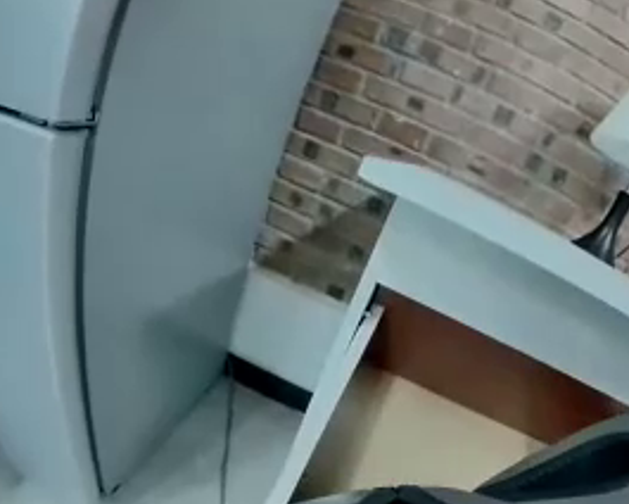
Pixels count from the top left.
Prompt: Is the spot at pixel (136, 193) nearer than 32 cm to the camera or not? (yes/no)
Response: No.

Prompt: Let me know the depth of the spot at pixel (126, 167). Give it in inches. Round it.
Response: Looks like 16 in.

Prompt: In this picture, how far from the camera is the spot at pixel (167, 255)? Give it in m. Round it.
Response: Roughly 0.56 m from the viewpoint.

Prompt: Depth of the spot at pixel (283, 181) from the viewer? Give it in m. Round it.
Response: It's roughly 0.89 m from the lens.

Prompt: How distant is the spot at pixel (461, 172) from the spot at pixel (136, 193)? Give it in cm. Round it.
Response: ~62 cm

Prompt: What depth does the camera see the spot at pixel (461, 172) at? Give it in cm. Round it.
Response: Roughly 74 cm.

